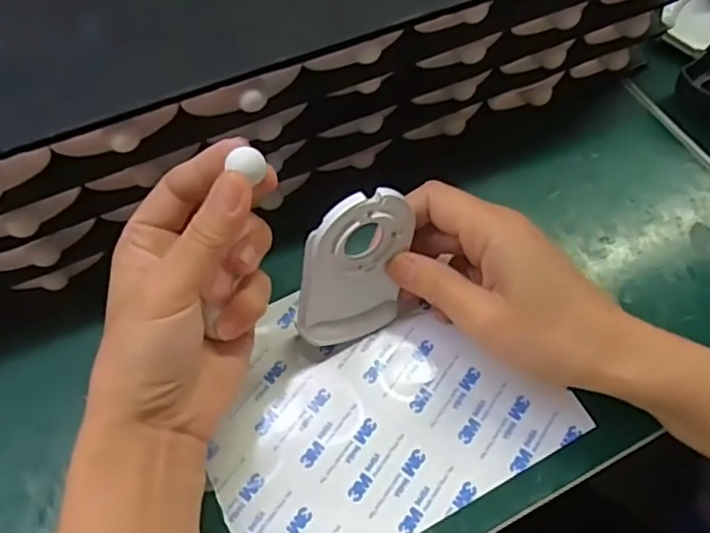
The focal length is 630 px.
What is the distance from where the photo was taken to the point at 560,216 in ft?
1.19

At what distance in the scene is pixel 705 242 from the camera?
35.9 centimetres

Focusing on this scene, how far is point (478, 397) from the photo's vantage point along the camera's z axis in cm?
31.5

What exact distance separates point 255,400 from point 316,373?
33 millimetres

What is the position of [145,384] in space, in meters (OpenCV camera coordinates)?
(-0.081, 0.045, 0.242)

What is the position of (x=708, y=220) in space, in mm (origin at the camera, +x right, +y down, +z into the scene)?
(206, -27, 367)

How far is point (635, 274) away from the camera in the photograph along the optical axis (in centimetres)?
34.7

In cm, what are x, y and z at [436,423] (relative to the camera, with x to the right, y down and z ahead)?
(4.0, 7.7, 30.9)

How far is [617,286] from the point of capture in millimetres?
346

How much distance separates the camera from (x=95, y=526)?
237mm

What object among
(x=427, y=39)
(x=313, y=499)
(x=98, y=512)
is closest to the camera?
(x=98, y=512)

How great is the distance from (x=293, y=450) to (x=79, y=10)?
233 mm

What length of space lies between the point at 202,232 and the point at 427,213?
109mm

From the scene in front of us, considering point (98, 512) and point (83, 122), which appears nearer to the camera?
point (98, 512)

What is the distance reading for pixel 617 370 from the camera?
0.27 metres

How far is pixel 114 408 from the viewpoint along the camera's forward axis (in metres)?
0.24

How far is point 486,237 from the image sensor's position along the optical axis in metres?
0.28

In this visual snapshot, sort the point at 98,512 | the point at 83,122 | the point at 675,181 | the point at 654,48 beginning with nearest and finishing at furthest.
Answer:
1. the point at 98,512
2. the point at 83,122
3. the point at 675,181
4. the point at 654,48

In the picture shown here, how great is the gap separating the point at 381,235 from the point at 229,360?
9.1 centimetres

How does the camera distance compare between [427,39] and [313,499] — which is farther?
[427,39]

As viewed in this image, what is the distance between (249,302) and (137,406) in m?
0.06

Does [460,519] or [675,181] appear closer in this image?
[460,519]

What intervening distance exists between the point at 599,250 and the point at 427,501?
169mm
